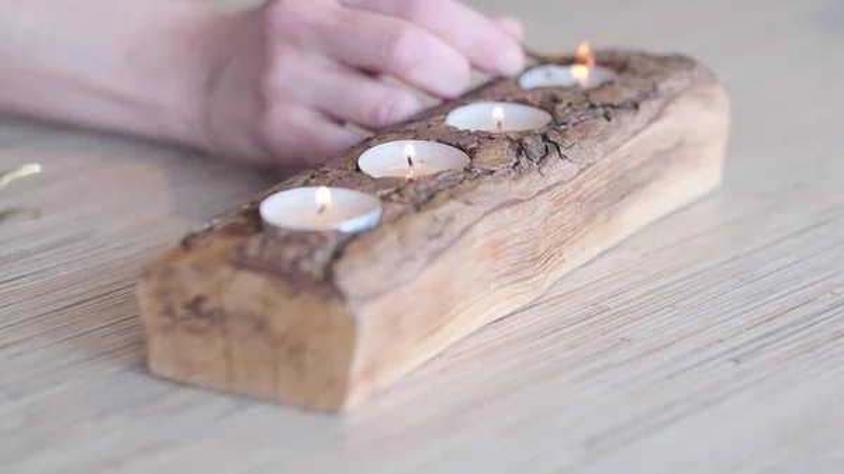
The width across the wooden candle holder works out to 6.8 centimeters.
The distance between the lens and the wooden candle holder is 54.9 centimeters.
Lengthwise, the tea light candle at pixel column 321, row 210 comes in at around 3.8 centimeters.
